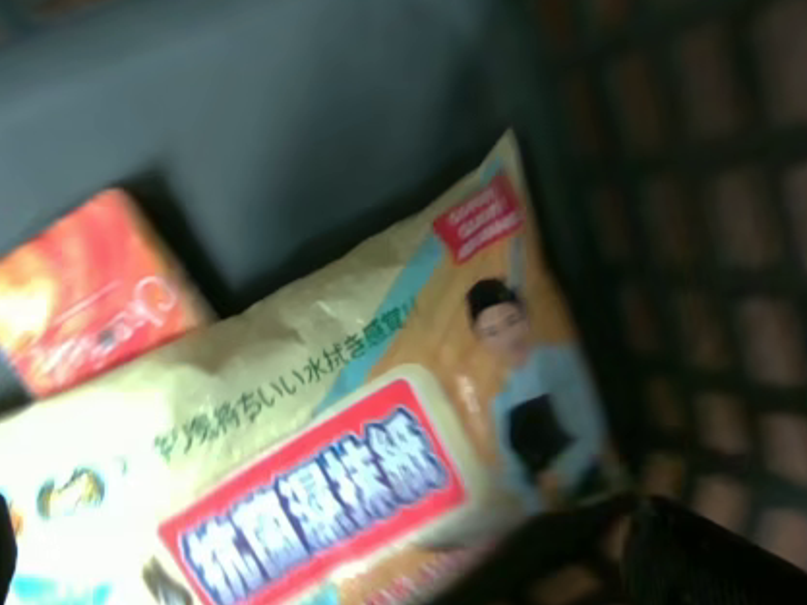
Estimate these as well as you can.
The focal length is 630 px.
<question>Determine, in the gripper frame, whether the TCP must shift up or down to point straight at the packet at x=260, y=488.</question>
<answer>Move down.</answer>
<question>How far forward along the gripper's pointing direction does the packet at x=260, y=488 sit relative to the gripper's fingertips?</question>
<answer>0.067m.</answer>
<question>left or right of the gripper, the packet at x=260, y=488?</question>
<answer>From what I can see, left.</answer>
